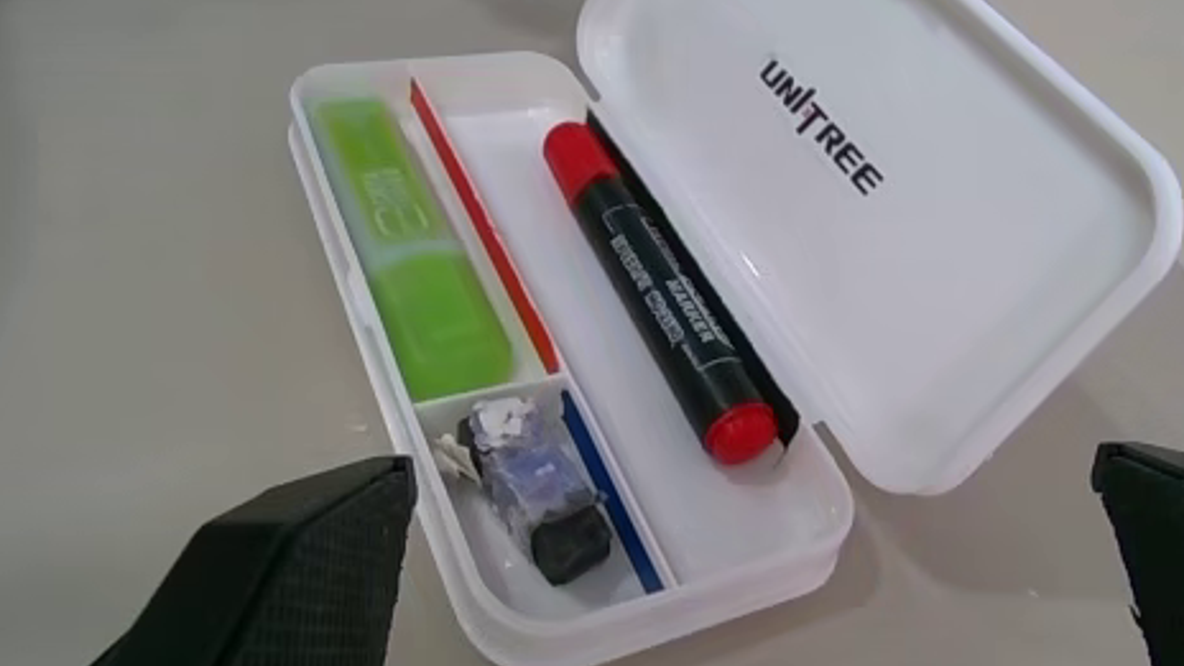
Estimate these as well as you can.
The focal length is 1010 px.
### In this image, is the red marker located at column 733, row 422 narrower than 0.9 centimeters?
no

